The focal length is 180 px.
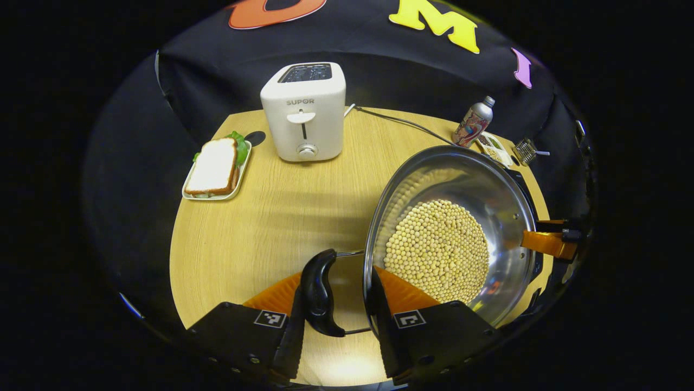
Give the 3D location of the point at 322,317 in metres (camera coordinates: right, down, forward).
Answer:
(-0.015, 0.088, 0.087)

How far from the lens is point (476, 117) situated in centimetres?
28.0

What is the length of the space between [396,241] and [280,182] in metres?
0.213

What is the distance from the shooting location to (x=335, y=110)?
209 millimetres

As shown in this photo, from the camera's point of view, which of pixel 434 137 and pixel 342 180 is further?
pixel 434 137

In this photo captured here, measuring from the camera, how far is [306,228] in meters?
0.245

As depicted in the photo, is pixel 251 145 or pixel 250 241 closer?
pixel 250 241

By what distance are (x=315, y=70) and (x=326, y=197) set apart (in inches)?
10.19

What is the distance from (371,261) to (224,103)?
0.583 metres

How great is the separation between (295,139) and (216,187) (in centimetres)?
15.6

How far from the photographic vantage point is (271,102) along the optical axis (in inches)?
6.89

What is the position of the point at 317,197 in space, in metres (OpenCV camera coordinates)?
(-0.045, -0.001, 0.272)

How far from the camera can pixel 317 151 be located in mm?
273

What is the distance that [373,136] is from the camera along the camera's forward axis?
36.0 centimetres

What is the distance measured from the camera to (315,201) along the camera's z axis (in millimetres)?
268

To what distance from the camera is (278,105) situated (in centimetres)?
18.0

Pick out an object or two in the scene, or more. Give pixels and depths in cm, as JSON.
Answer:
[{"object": "white toaster", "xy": [303, 111], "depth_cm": 19.6}, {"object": "round wooden table", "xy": [260, 217], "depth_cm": 24.5}]

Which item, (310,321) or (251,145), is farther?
(251,145)
